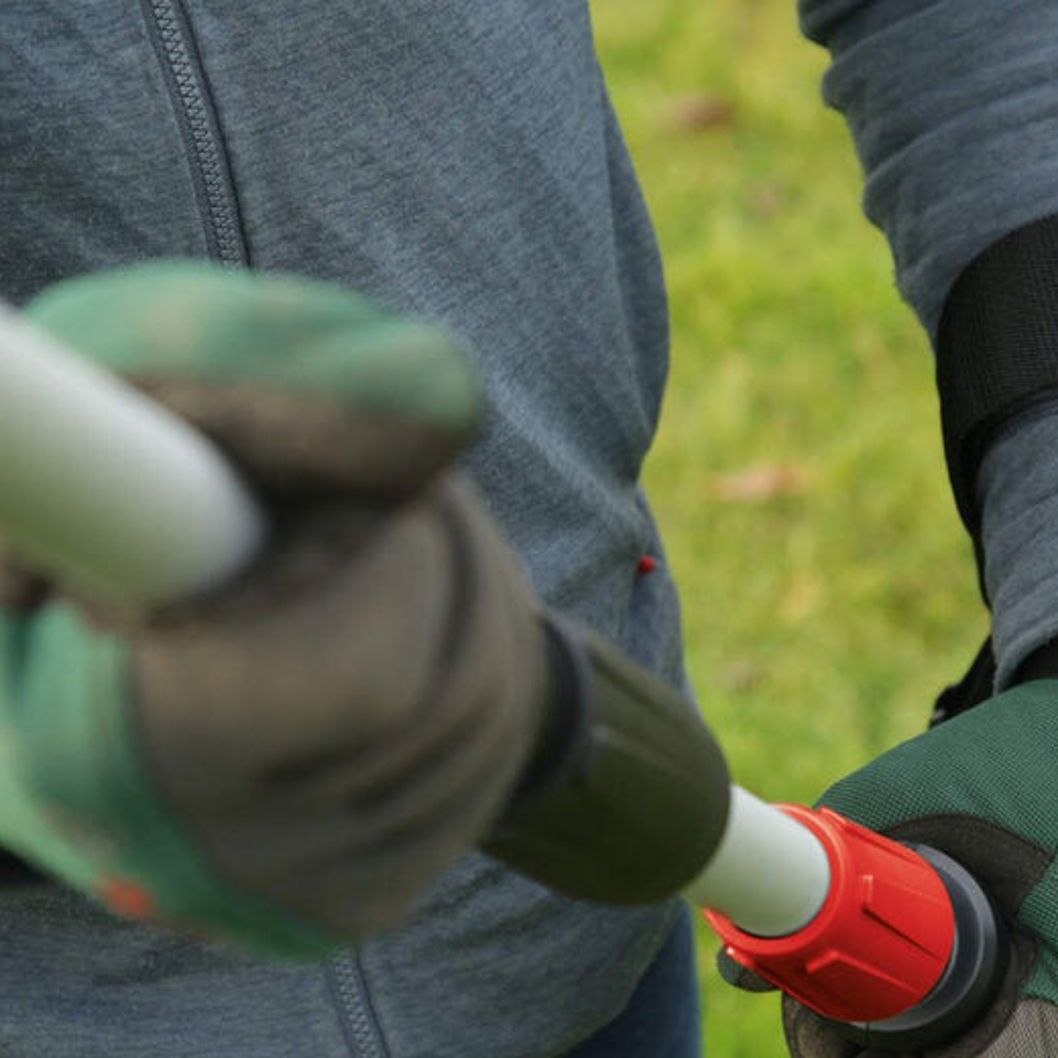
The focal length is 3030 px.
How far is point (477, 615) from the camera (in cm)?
59.2
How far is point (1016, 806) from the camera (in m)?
0.833
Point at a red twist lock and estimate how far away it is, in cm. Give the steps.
Pixel: (859, 926)
Edge pixels: (770, 981), (938, 877)
Apparent span = sqrt((938 - 770)^2 + (981 - 877)^2) = 198 px
True span ≈ 5.2 cm
Distance from the camera = focal length * true span / apparent span = 3030 * 5.2 / 198 = 79.6 cm
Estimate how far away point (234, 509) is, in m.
0.562
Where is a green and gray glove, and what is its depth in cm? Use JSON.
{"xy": [249, 674], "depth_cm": 56.5}
